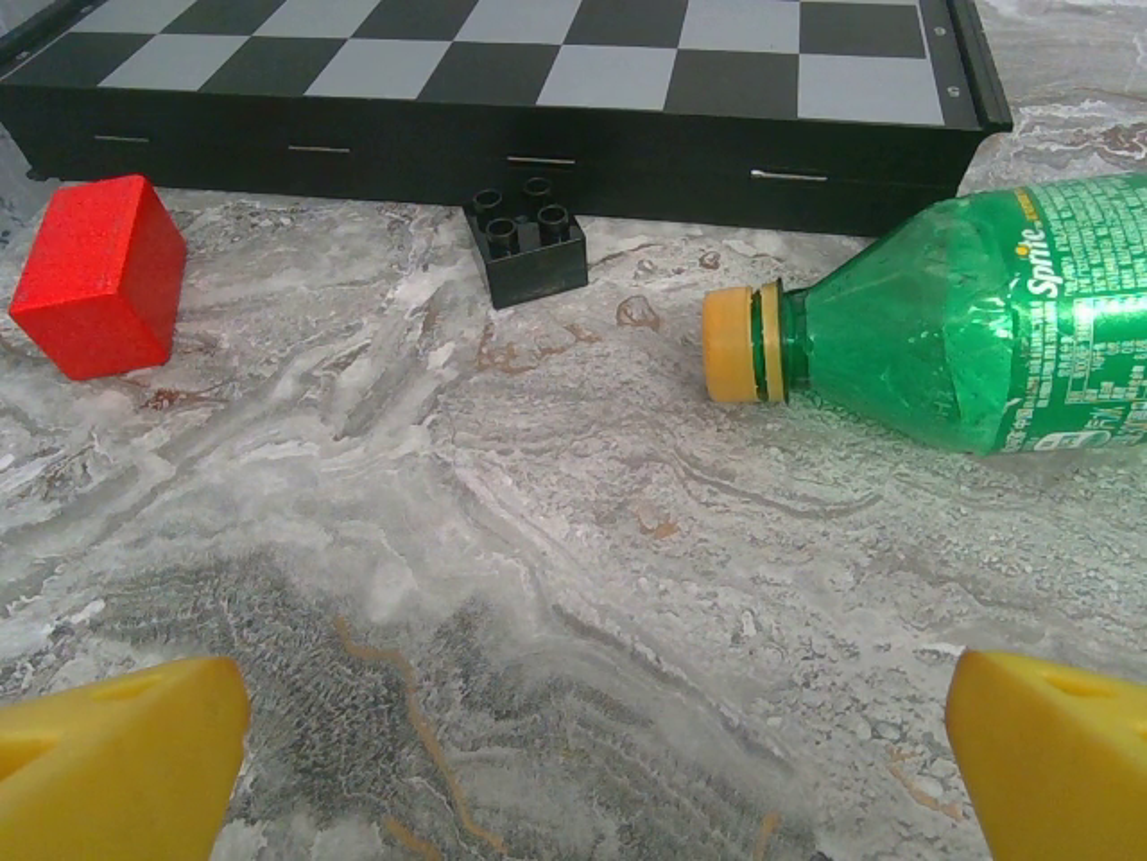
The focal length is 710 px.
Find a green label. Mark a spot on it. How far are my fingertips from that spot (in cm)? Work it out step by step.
Where the fingertips would meet: pixel (592, 696), depth: about 9.3 cm
Green label: pixel (1078, 250), depth: about 13.8 cm
Ahead = object depth - fingertip depth = 13.8 - 9.3 = 4.5 cm
Right of the fingertips: about 9.7 cm
Down from the fingertips: about -7.1 cm
Total distance = sqrt(ahead^2 + right^2 + down^2) = sqrt(4.5^2 + 9.7^2 + (-7.1)^2) = 12.8 cm
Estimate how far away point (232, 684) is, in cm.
9.2
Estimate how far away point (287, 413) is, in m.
0.200
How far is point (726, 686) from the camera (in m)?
0.148
